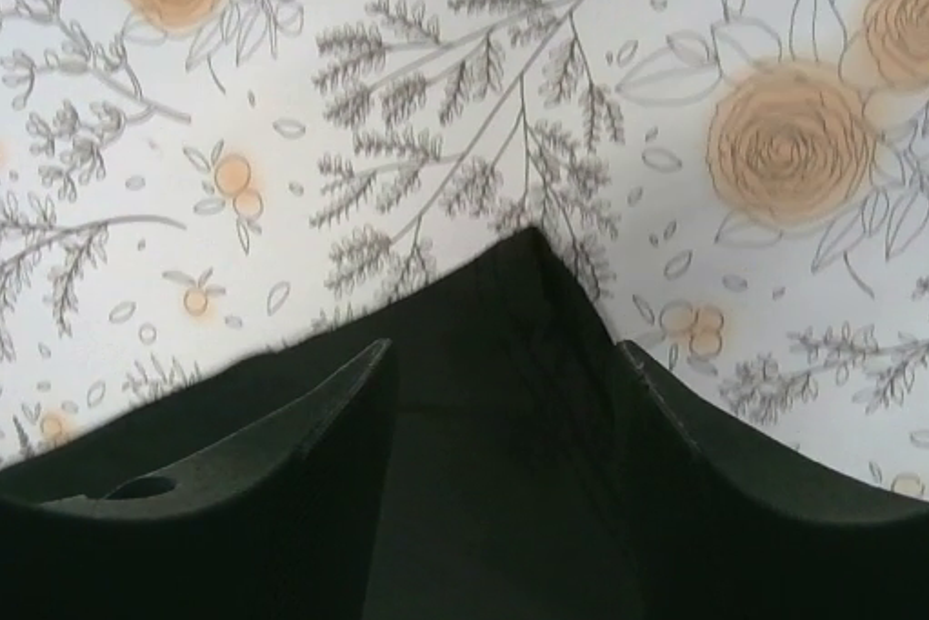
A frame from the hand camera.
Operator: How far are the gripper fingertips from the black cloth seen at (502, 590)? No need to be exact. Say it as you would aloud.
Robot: ten centimetres
